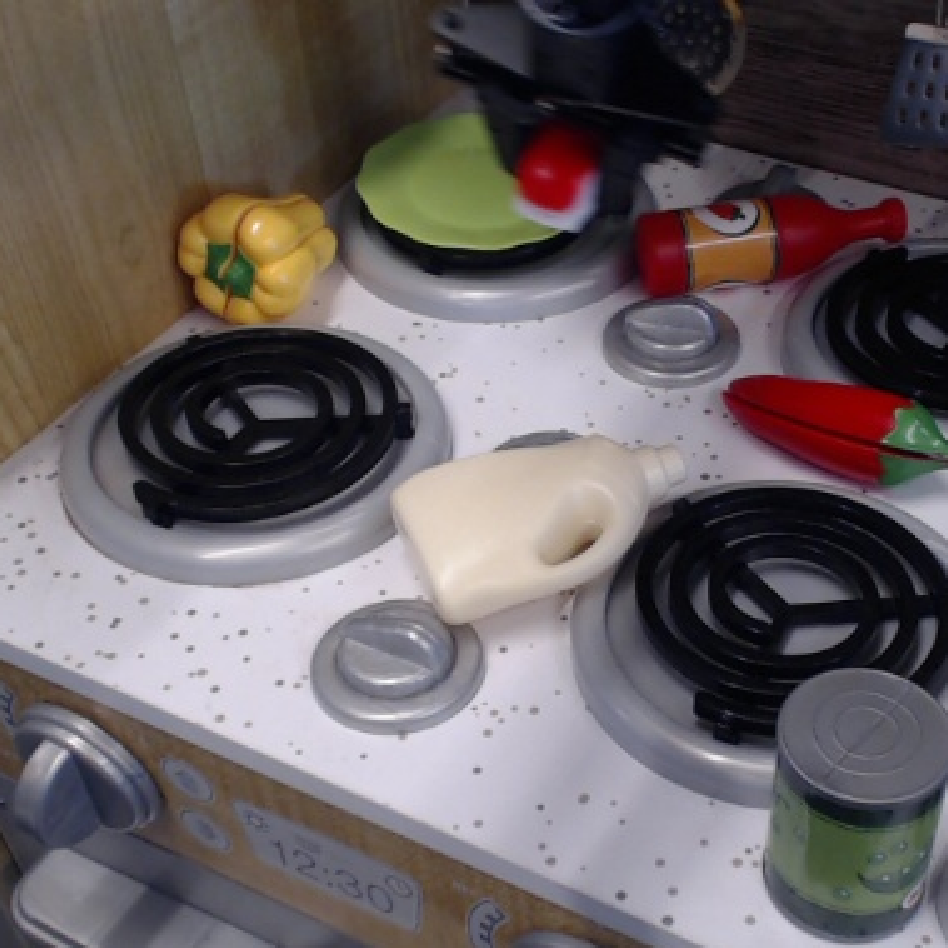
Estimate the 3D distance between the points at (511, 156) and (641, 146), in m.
0.060
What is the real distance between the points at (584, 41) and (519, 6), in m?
0.062
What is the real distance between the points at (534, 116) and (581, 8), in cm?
11.1
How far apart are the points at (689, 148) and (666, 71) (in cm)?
2.8
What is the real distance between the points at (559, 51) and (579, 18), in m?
0.025
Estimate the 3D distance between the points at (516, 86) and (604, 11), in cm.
7.7
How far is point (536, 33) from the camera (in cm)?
48.8
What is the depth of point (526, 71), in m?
0.513
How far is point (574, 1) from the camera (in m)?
0.465
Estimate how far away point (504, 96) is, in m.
0.527
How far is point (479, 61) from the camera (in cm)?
53.3
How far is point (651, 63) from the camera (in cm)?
51.8
